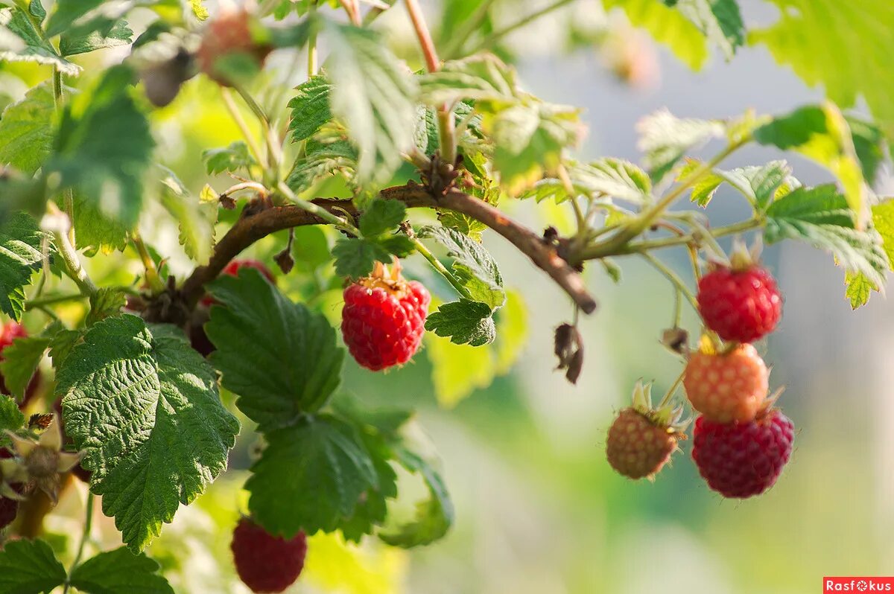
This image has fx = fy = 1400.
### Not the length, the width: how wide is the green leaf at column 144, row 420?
The green leaf at column 144, row 420: about 30 mm.

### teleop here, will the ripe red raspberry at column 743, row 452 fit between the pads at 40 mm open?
yes

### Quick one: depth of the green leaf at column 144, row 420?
Approximately 276 mm.

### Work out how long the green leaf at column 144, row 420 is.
44 mm, roughly.

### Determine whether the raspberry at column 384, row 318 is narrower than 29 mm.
yes

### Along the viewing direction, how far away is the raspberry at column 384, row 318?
The camera is 301 mm from the raspberry at column 384, row 318.

